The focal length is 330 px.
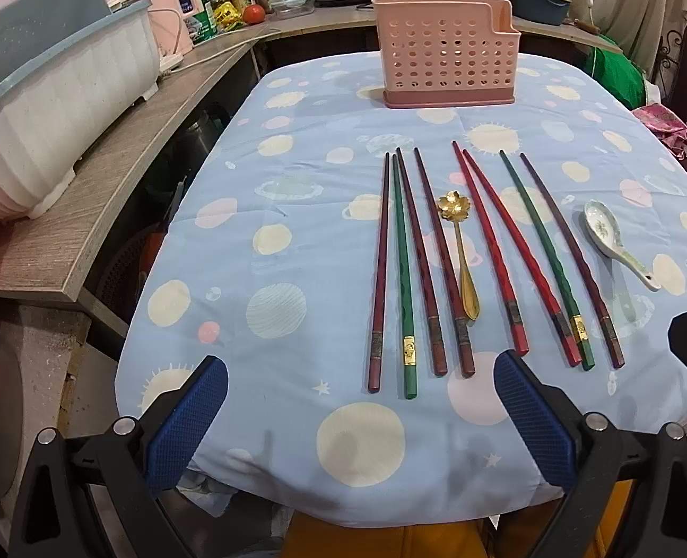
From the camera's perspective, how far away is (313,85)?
1.523 ft

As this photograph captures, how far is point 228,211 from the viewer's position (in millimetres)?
309

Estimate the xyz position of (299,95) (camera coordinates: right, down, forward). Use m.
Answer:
(-0.071, -0.284, 0.447)

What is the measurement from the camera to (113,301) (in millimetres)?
538

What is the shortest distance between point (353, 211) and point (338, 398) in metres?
0.16

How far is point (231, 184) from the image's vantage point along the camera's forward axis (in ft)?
1.10

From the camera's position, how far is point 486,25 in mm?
271

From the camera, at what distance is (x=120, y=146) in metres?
0.33

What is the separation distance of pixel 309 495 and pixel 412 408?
0.08 meters

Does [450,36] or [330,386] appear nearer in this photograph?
[330,386]

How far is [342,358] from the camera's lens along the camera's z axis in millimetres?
209

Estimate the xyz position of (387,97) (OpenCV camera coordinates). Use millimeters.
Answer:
(56, -238, 379)

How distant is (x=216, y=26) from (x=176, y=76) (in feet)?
1.82

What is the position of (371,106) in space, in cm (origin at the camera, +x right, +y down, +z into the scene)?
(3.5, -22.9, 39.1)

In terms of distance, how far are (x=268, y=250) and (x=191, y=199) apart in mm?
141

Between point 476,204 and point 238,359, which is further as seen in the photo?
point 476,204

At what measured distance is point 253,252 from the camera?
272 millimetres

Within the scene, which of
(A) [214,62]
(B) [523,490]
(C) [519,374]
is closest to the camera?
(C) [519,374]

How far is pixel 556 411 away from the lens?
6.9 cm

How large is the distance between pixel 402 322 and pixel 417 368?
0.111 feet

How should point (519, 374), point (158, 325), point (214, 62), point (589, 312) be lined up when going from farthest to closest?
point (214, 62)
point (158, 325)
point (589, 312)
point (519, 374)

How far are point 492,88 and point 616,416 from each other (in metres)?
0.40

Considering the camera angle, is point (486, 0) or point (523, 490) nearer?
point (523, 490)
